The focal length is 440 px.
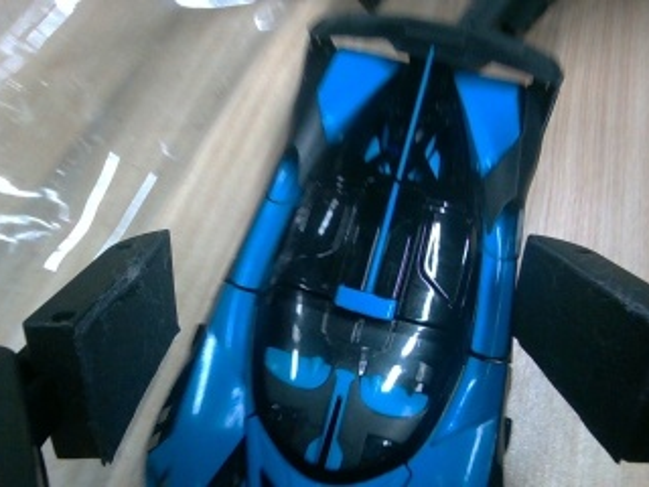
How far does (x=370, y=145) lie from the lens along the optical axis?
0.098 meters

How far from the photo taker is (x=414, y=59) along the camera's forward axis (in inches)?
4.42

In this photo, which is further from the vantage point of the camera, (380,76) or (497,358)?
(380,76)

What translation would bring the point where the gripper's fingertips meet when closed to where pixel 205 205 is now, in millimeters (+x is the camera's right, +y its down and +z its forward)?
(-41, -19, 21)

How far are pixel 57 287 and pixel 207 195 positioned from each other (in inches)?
1.99

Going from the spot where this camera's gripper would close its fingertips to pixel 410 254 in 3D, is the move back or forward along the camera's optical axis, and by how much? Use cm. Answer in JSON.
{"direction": "back", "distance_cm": 2.3}

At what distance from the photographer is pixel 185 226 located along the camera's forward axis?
13.2cm

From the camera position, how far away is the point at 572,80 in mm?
161

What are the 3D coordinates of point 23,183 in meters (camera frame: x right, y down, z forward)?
(-0.098, -0.019, 0.138)

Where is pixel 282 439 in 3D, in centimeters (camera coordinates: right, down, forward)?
(-0.9, 3.9, 8.8)

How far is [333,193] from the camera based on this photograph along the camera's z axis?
0.308ft

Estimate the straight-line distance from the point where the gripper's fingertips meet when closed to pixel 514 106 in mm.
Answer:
62

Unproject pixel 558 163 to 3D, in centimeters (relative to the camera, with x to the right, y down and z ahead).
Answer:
(7.5, -2.6, 14.4)

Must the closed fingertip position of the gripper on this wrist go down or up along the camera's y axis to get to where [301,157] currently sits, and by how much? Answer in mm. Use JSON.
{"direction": "up", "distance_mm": 30}

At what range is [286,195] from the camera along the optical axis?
0.109 meters

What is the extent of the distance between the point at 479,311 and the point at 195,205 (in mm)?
88

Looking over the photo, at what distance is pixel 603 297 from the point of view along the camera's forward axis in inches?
2.78

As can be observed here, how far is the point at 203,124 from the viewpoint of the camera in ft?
0.491

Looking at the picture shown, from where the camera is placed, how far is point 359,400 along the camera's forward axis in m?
0.089

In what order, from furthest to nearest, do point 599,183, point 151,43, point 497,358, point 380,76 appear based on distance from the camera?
point 151,43 → point 599,183 → point 380,76 → point 497,358

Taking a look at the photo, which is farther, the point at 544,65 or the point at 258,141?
the point at 258,141

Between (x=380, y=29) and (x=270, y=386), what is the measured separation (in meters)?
0.091

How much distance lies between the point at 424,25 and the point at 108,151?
0.347 feet

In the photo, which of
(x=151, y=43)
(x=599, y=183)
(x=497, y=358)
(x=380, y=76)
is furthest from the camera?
(x=151, y=43)

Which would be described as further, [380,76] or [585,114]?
[585,114]

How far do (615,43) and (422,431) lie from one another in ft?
0.544
